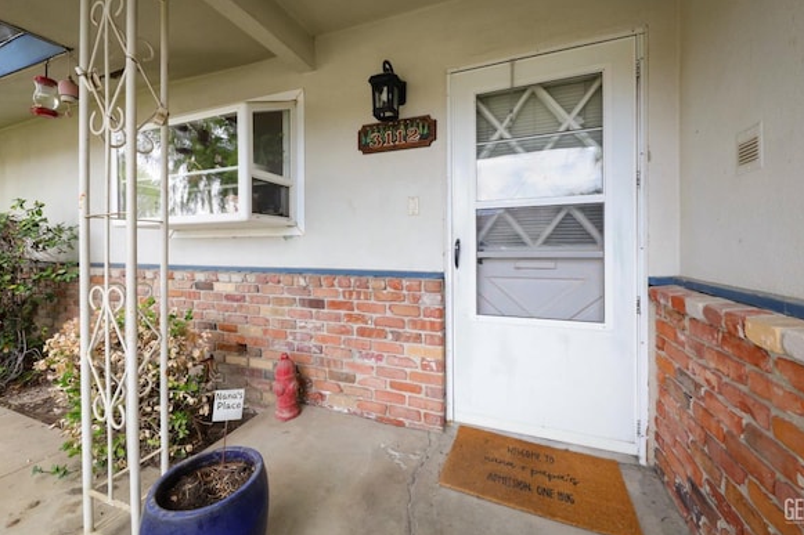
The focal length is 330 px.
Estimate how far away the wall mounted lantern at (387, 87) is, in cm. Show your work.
Opposite edges: (384, 59), (392, 121)
Physical size: about 38.9 cm
Size in the image = sqrt((392 - 384)^2 + (121 - 59)^2) = 63 px
Distance = focal length * physical size / size in the image = 330 * 38.9 / 63 = 203.8 cm
